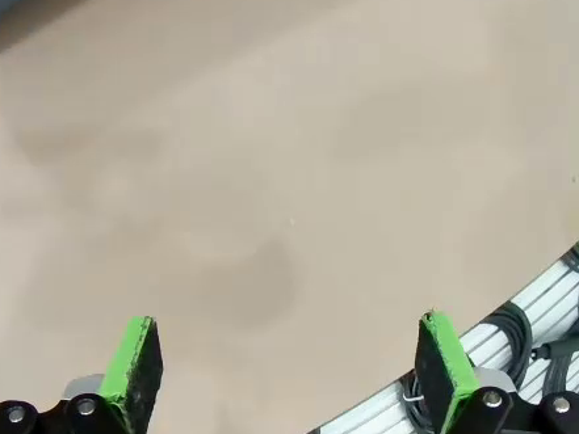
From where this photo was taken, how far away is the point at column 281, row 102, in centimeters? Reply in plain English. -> The point at column 281, row 102 lies at roughly 25.9 cm from the camera.
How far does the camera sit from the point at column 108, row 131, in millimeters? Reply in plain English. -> The camera sees the point at column 108, row 131 at a depth of 239 mm.
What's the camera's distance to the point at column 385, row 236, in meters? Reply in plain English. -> The point at column 385, row 236 lies at roughly 0.291 m from the camera.
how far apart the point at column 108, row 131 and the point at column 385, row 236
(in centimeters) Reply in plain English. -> The Euclidean distance from the point at column 108, row 131 to the point at column 385, row 236 measures 17.5 cm.
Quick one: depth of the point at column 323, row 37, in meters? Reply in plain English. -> The point at column 323, row 37 is at a depth of 0.257 m.
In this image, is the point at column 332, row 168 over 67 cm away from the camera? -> no
